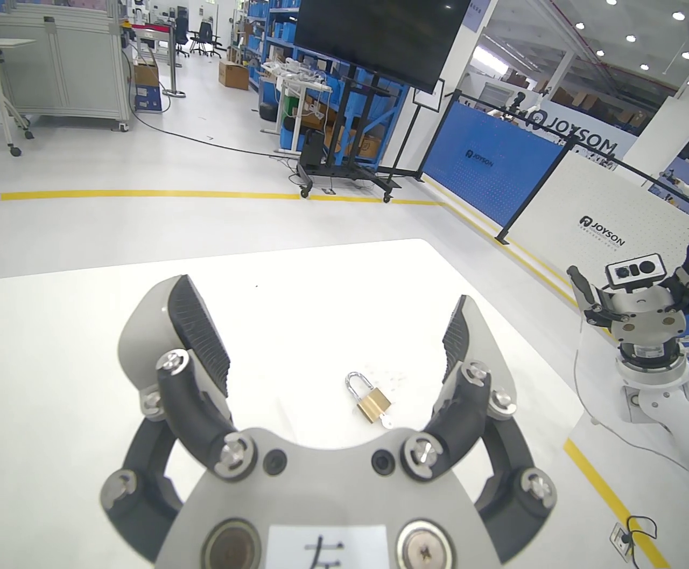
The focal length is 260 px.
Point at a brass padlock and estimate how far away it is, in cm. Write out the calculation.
Pixel: (374, 406)
Opposite edges: (359, 408), (381, 391)
Size in pixels = √((381 − 359)² + (408 − 391)²) = 28 px
Physical size ≈ 4.4 cm
Depth = focal length × physical size / size in pixels = 260 × 4.4 / 28 = 40.9 cm
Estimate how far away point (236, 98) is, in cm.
440.8
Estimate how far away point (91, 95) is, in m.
2.055
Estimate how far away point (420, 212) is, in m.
2.889
